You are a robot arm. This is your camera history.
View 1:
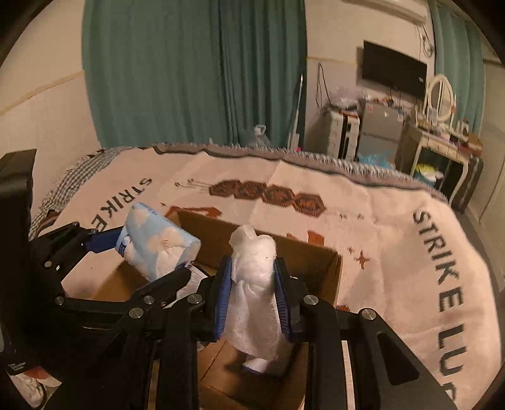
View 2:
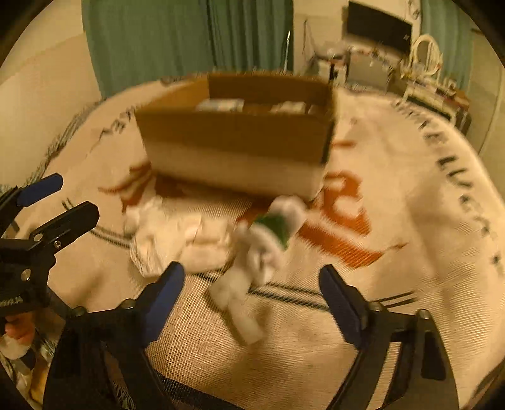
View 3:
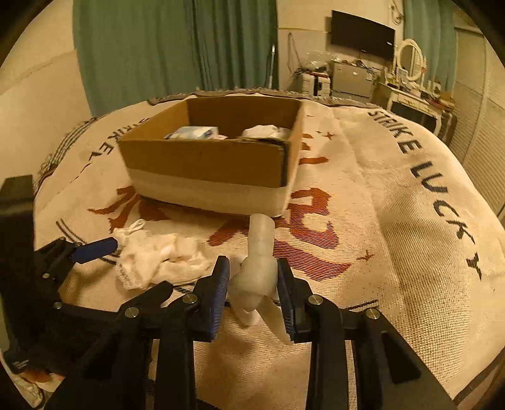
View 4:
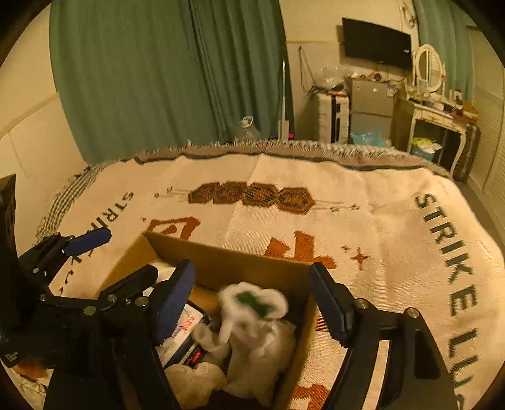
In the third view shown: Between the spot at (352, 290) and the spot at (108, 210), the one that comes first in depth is the spot at (352, 290).
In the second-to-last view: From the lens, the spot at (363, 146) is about 29.9 cm away.
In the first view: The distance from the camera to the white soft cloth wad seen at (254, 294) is 10.5 cm.
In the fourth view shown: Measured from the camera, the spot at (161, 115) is 126.9 cm away.
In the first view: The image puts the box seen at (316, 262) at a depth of 20.9 cm.
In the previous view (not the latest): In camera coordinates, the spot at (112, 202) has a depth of 28.9 cm.
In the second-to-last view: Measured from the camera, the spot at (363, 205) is 23.9 cm away.
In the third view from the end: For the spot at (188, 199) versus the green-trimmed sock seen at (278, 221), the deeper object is the spot at (188, 199).
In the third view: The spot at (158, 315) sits 6.6 cm from the camera.
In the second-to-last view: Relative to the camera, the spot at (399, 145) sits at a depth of 25.5 cm.
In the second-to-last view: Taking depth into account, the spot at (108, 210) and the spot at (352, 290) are 37.7 cm apart.
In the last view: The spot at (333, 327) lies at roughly 7.3 cm from the camera.
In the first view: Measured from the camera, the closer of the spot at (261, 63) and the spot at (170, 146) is the spot at (170, 146).
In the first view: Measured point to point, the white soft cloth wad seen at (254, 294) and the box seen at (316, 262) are 12.7 cm apart.
